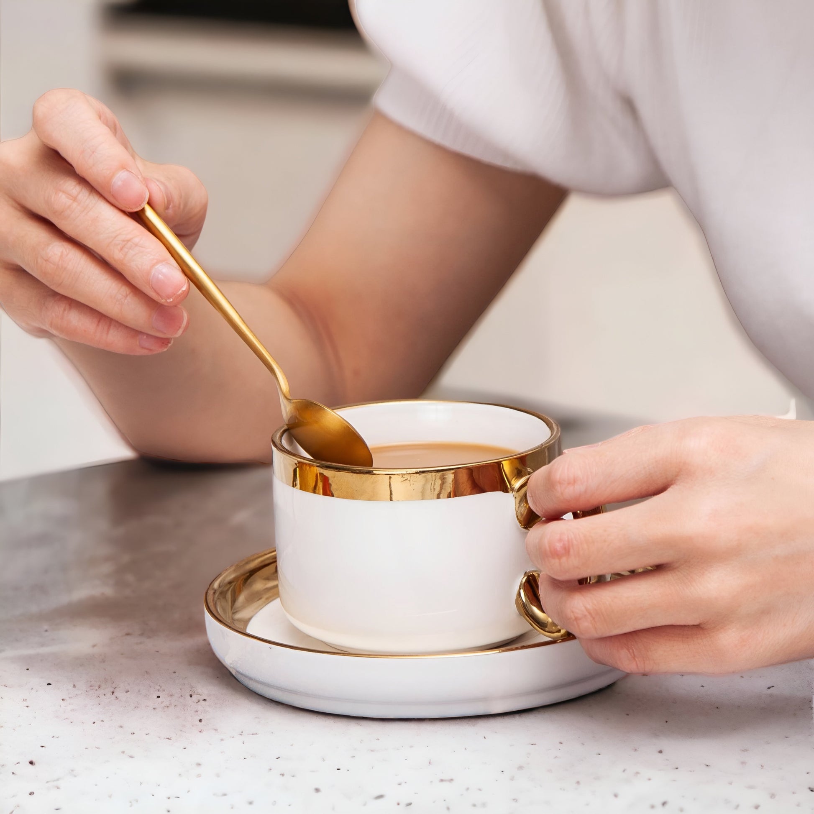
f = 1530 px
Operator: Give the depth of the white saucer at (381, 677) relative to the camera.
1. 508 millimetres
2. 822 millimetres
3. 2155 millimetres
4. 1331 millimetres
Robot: 1
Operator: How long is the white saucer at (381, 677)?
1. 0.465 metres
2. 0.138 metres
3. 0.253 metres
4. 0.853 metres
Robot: 2
